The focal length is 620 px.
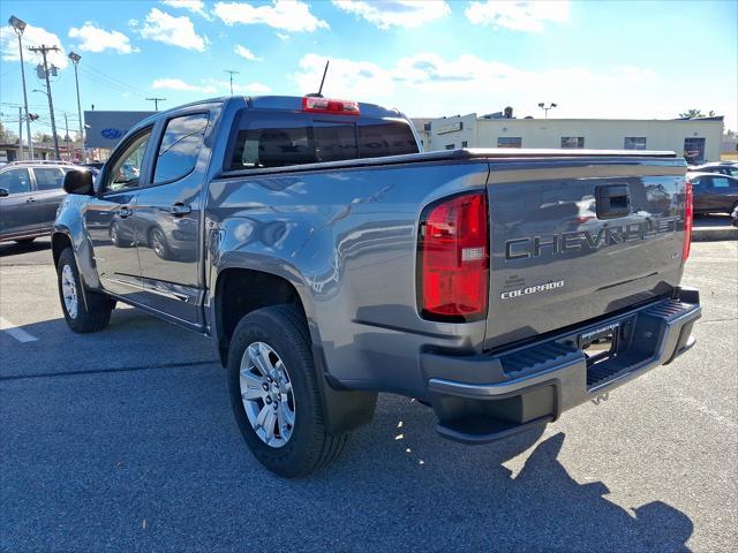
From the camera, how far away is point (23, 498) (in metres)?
3.11

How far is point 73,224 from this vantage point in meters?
5.67

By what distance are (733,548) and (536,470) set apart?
3.14 feet

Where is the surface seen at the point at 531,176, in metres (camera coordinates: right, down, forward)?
(0.66, -0.41, 2.51)

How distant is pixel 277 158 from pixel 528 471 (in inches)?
99.5

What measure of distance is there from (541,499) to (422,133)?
148 feet

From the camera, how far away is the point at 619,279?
120 inches

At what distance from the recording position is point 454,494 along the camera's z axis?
122 inches

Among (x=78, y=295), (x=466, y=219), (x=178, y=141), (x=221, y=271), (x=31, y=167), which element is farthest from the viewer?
(x=31, y=167)

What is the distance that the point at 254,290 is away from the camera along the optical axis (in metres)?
3.74

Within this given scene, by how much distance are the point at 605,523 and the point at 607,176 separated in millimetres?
1591

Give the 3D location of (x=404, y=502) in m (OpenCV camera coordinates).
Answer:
(0.17, 1.11, 3.03)

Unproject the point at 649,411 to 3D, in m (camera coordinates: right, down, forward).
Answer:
(1.85, 0.89, 4.07)

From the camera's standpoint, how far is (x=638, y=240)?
3.09m

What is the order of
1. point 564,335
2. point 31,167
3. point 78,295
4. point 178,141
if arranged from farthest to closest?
point 31,167, point 78,295, point 178,141, point 564,335

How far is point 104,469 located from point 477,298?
233 cm

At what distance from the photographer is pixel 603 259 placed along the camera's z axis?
2.89 meters

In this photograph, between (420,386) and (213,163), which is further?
(213,163)

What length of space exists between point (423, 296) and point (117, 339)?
4.46 meters

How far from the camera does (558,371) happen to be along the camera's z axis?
2.48 meters

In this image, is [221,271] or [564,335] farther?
[221,271]

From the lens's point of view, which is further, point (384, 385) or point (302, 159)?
point (302, 159)

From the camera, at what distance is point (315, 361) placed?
292 cm
